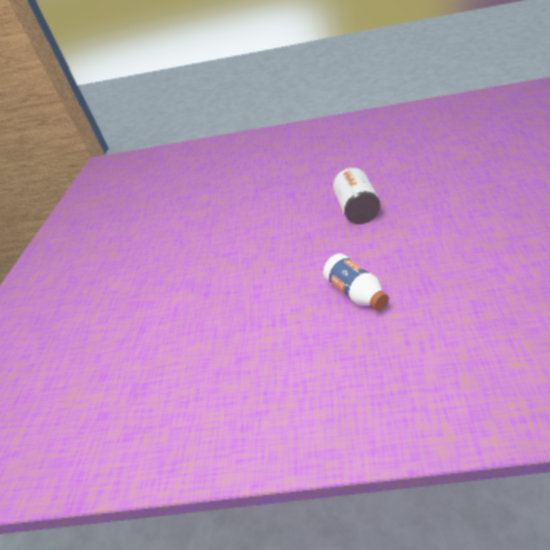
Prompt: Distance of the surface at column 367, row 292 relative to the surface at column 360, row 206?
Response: 25cm

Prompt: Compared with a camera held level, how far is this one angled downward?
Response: 38°

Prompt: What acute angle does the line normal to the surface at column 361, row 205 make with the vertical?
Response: 90°

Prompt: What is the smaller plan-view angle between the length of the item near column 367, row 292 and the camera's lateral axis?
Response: 59°

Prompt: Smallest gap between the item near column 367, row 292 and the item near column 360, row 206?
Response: 14cm

